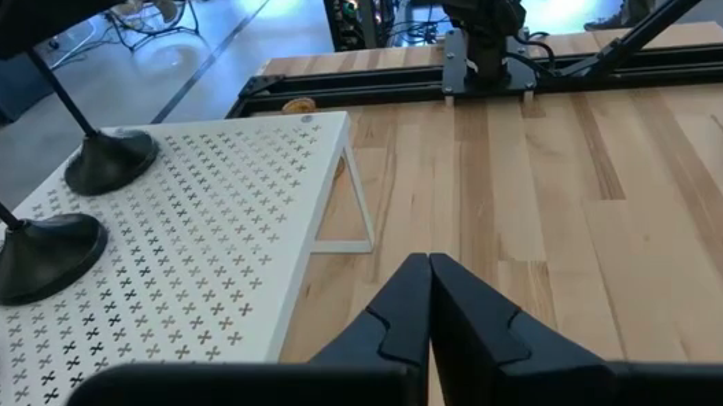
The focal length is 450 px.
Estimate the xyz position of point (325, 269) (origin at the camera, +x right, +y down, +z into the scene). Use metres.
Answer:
(-0.036, 0.069, 0.463)

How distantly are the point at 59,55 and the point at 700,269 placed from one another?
459.1cm

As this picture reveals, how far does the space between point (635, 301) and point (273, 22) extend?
3.774 meters

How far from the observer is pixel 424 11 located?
2.768 metres

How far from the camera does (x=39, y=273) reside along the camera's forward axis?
0.268 m

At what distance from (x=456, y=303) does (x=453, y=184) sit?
1.491 ft

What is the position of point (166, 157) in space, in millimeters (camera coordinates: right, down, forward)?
(-155, -37, 364)

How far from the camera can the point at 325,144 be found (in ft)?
1.106

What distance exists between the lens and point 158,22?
12.581ft

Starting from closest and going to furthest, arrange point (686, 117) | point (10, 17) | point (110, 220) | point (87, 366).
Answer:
point (87, 366), point (10, 17), point (110, 220), point (686, 117)

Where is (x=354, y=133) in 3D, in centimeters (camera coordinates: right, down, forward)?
(-0.9, -10.0, 64.2)

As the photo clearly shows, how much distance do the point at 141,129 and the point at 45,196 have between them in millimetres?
93

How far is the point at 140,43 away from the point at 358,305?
163.47 inches

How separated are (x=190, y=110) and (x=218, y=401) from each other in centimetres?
297.0

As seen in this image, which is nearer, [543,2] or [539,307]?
[539,307]

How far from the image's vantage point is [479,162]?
541mm

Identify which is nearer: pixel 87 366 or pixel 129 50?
pixel 87 366

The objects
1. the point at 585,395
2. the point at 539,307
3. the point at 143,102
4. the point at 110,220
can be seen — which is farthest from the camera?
the point at 143,102

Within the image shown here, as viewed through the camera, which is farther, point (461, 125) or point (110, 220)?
point (461, 125)

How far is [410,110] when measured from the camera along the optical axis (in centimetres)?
65.8

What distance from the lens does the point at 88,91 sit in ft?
10.689

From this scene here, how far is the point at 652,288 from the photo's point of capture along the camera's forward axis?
0.369m

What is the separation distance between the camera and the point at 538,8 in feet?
9.830
